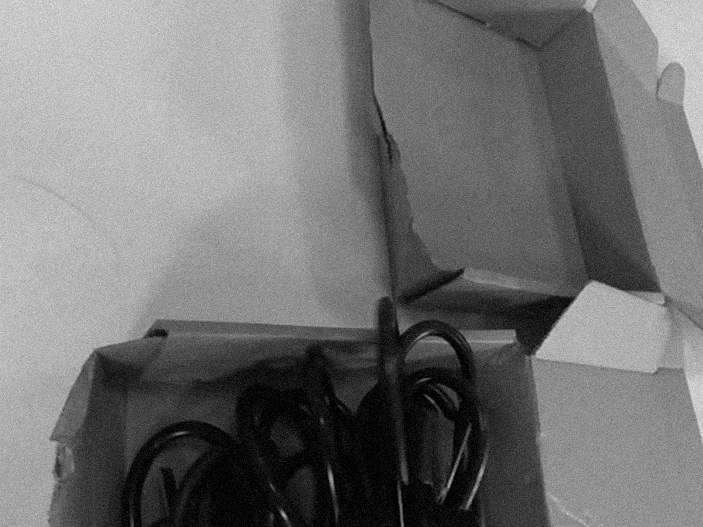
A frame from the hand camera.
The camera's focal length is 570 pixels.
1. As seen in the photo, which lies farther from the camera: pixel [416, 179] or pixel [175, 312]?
It's pixel [416, 179].
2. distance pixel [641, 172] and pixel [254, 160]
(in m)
Close to 0.282 m.
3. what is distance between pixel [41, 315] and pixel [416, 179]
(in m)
That's roughly 0.213 m.
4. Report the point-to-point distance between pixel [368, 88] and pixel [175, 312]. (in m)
About 0.191 m.
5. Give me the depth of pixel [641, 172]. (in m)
Roughly 0.405 m from the viewpoint.
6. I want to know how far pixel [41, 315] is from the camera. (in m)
It's 0.230 m away.
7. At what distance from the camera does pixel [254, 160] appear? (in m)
I'd say 0.303 m.
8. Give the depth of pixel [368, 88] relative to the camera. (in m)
Around 0.362 m.
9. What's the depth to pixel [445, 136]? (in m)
Roughly 0.373 m from the viewpoint.
